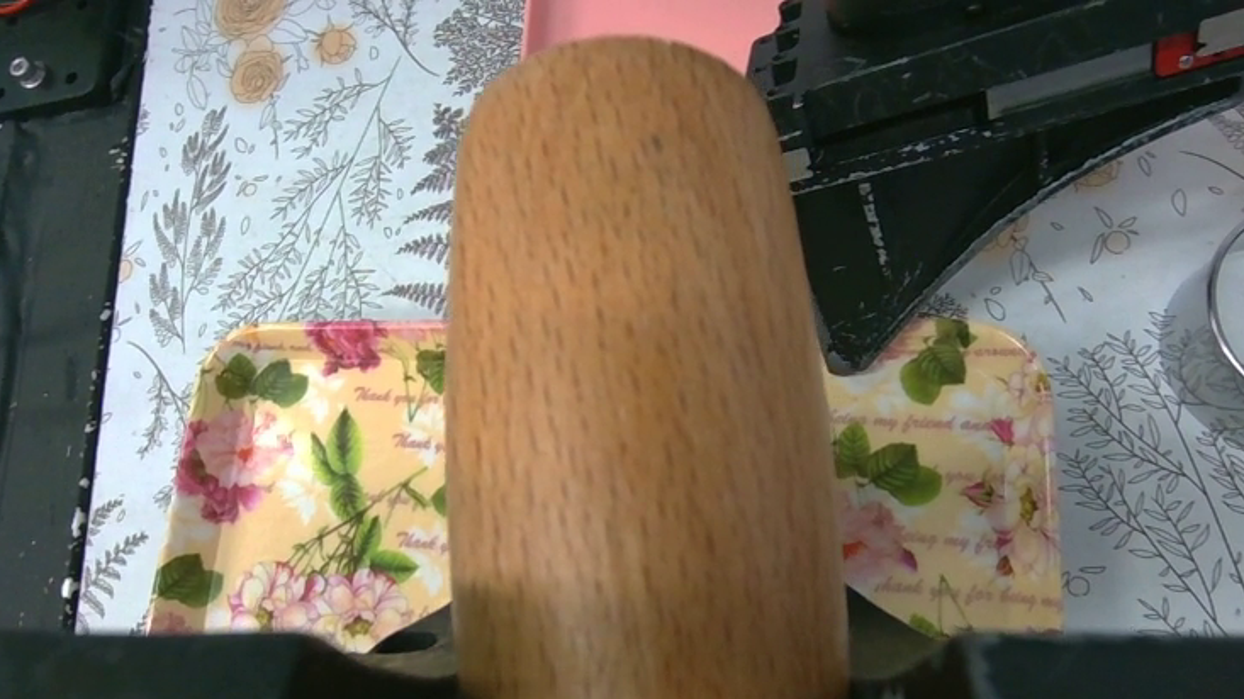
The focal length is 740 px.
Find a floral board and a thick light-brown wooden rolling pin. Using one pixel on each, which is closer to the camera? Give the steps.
Floral board: at (942, 423), depth ≈ 23.0 cm
Thick light-brown wooden rolling pin: at (647, 552), depth ≈ 4.9 cm
Depths: 4.9 < 23.0
Closer to the camera: thick light-brown wooden rolling pin
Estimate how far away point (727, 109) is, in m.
0.064
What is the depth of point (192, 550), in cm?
26.5
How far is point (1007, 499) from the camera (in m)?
0.223
